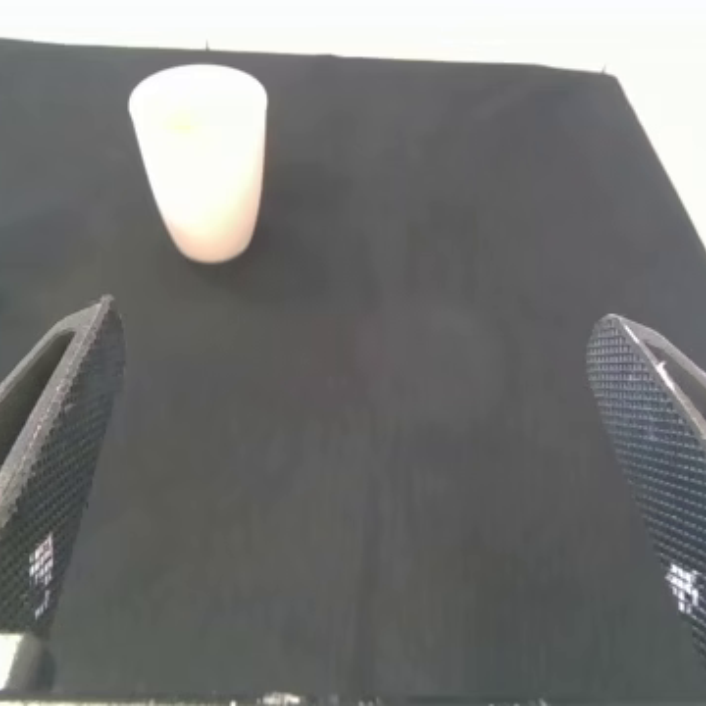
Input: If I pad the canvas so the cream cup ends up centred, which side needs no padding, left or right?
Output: Right
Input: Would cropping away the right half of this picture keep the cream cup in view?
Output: Yes
